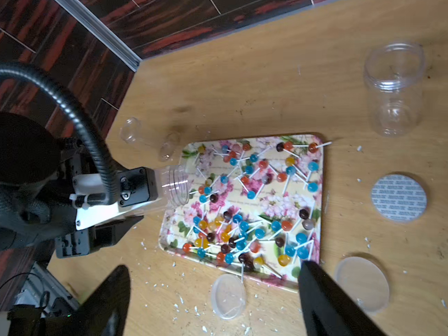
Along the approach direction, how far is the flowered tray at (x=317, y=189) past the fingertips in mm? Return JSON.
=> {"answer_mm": 214}
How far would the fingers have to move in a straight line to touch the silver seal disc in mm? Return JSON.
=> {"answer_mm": 292}
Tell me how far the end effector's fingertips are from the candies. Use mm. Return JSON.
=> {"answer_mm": 298}
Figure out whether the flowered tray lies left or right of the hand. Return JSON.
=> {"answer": "right"}
